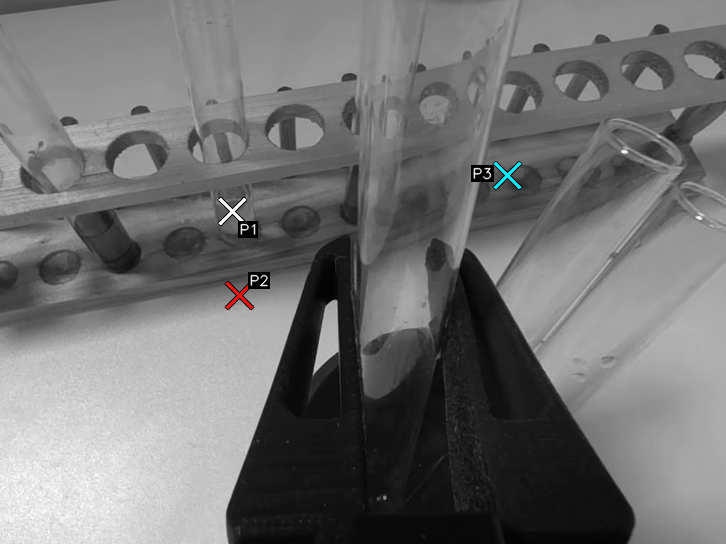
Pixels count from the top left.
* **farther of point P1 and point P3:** Point P3
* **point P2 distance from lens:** 26.8 cm
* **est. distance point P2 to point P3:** 15.7 cm
